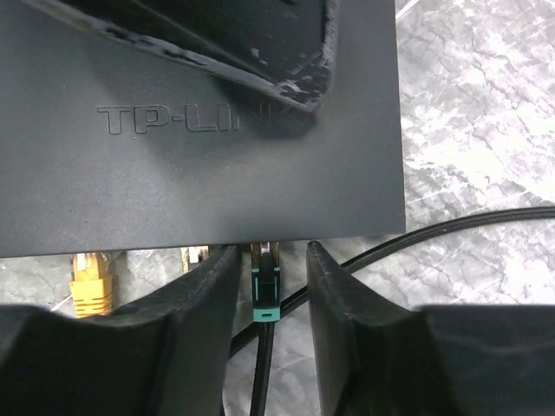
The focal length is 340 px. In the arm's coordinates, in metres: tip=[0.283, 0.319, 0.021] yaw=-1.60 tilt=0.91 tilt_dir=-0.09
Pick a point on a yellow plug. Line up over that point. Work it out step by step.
Yellow plug: at (89, 284)
Spot straight below the gripper: (271, 248)
Offset right in the picture ≈ -0.074 m
Offset up in the picture ≈ -0.014 m
Picture right, in the arm's axes = (cos(yaw), sin(yaw)) = (cos(-1.60), sin(-1.60)) = (-0.029, -1.000)
Picture up, in the arm's axes = (-sin(yaw), cos(yaw)) = (1.000, -0.029)
Move = offset right × picture right + offset up × picture up = -0.074 × (-0.029, -1.000) + (-0.014) × (1.000, -0.029) = (-0.012, 0.074) m
Target = tip + move = (0.283, 0.319) + (-0.012, 0.074) = (0.271, 0.393) m
Length of the move = √((-0.012)² + 0.074²) = 0.075 m
Lined up to begin with (within 0.02 m)? 0.075 ≥ 0.02, so no
